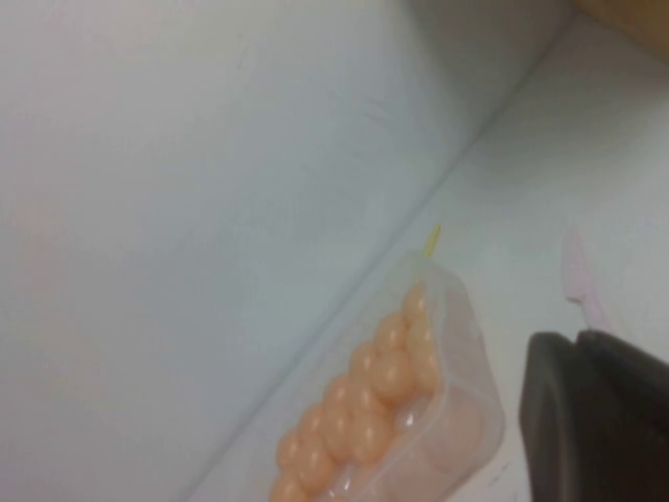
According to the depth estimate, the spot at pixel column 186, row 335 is 794 mm from the camera.
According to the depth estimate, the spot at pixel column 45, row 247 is 705 mm from the camera.
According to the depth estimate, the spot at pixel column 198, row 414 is 869 mm from the camera.
